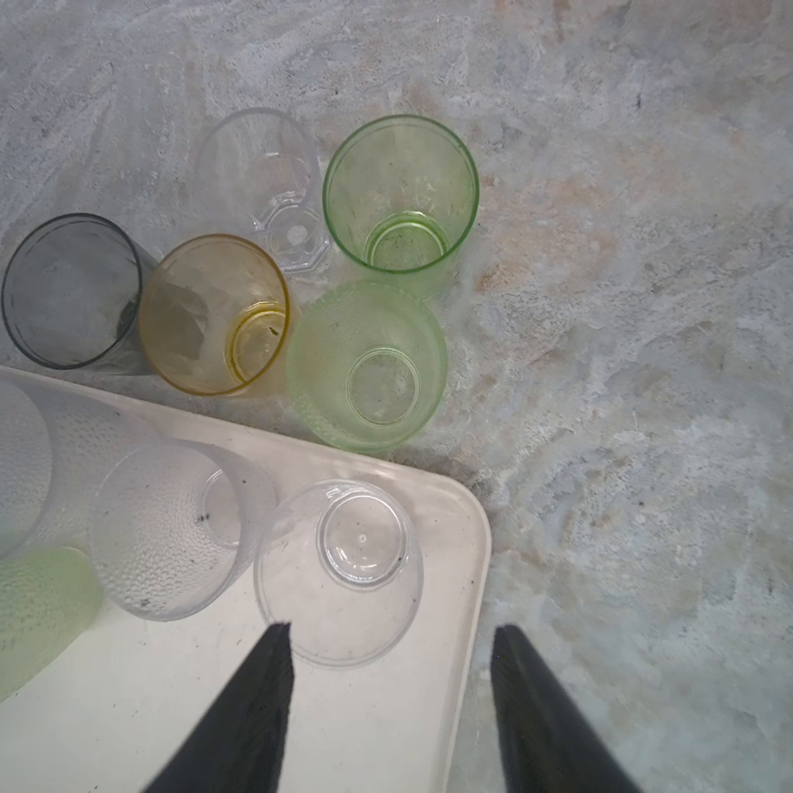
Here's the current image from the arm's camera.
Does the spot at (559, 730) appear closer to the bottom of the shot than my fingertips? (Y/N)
Y
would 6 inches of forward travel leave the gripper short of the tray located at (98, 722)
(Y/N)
N
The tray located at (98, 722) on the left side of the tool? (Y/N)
Y
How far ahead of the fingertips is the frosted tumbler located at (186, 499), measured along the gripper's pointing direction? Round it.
10 centimetres
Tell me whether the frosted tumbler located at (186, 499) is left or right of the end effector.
left
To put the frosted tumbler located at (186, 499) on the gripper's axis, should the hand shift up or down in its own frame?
down
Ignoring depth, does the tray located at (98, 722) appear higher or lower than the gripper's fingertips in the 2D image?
lower
